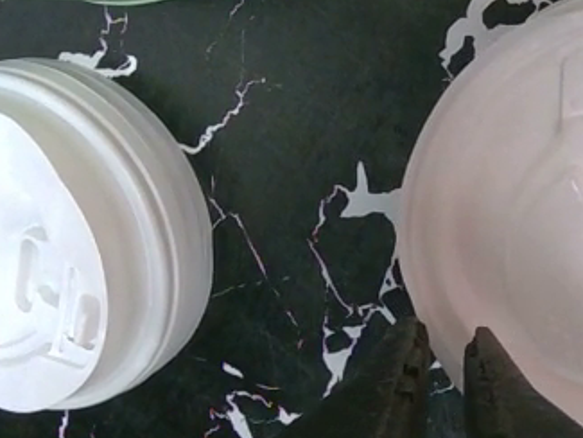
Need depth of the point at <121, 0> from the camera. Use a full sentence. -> The point at <121, 0> is at a depth of 19.7 cm.
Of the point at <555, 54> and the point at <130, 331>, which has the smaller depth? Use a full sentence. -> In the comparison between the point at <555, 54> and the point at <130, 331>, the closer to the camera is the point at <555, 54>.
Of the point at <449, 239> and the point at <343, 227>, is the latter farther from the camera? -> Yes
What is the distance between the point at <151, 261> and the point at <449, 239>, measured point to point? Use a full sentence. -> The distance separating the point at <151, 261> and the point at <449, 239> is roughly 7.6 cm.
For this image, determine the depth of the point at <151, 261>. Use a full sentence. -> The z-distance from the camera to the point at <151, 261> is 19.3 cm.
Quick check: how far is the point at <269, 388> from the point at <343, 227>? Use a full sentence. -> The point at <269, 388> and the point at <343, 227> are 5.1 cm apart.
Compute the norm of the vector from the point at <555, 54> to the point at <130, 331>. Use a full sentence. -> Going straight from the point at <555, 54> to the point at <130, 331> covers 11.8 cm.
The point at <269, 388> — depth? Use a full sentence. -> Looking through the camera, the point at <269, 388> is about 21.3 cm away.
